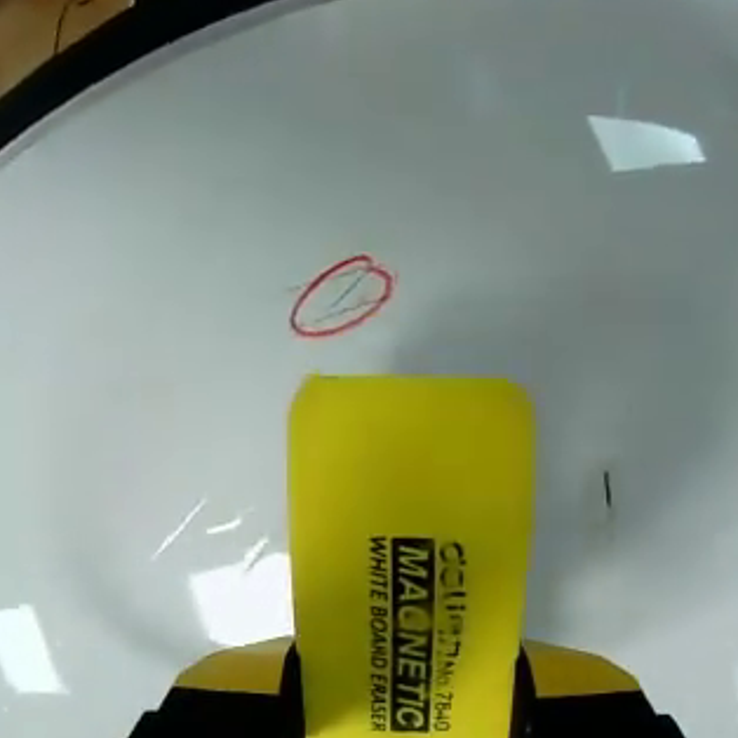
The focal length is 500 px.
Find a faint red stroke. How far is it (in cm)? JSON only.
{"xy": [356, 269], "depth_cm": 15.4}
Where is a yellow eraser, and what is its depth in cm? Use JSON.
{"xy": [412, 468], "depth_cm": 9.4}
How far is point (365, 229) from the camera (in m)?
0.154
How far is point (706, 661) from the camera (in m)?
0.148
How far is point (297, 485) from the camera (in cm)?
9.5
